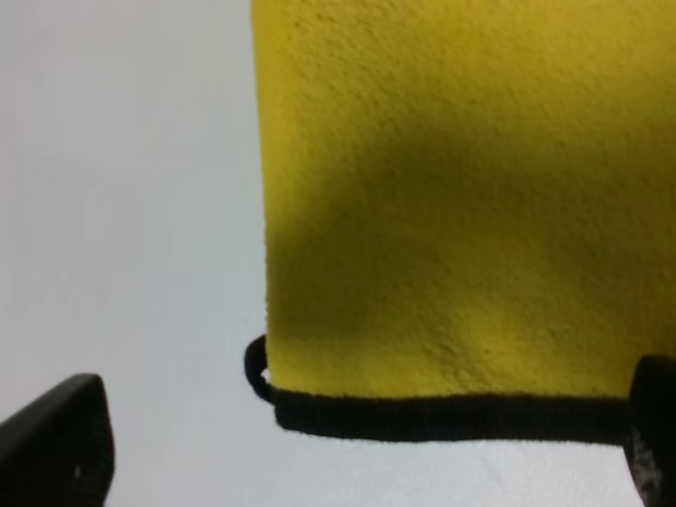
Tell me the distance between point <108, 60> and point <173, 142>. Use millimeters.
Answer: 35 mm.
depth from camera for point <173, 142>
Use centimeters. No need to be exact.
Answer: 20 cm.
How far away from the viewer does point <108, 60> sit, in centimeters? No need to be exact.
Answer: 21 cm.
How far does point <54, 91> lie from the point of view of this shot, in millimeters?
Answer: 219 mm.
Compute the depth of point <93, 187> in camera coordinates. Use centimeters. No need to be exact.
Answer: 22 cm.
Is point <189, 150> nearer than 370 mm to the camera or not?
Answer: Yes.
